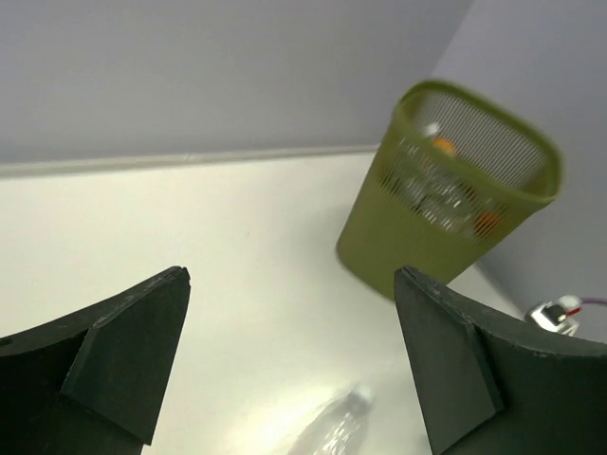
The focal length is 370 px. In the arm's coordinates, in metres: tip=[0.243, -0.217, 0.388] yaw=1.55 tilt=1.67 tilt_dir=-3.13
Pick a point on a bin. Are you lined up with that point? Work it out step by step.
Bin: pixel (462, 171)
Where the gripper would land if it went straight down: below the image
Offset right in the image ≈ 0.227 m
Offset up in the image ≈ 0.269 m
Image right, in the arm's axes = (cos(yaw), sin(yaw)) = (cos(1.55), sin(1.55)) = (0.021, 1.000)
Image up, in the arm's axes = (-sin(yaw), cos(yaw)) = (-1.000, 0.021)
Move = offset right × image right + offset up × image up = 0.227 × (0.021, 1.000) + 0.269 × (-1.000, 0.021) = (-0.264, 0.233) m
Target = tip + move = (0.243, -0.217) + (-0.264, 0.233) = (-0.021, 0.016) m
Length of the move = √((-0.264)² + 0.233²) = 0.352 m
Lined up (within 0.02 m)? 0.352 ≥ 0.02, so no
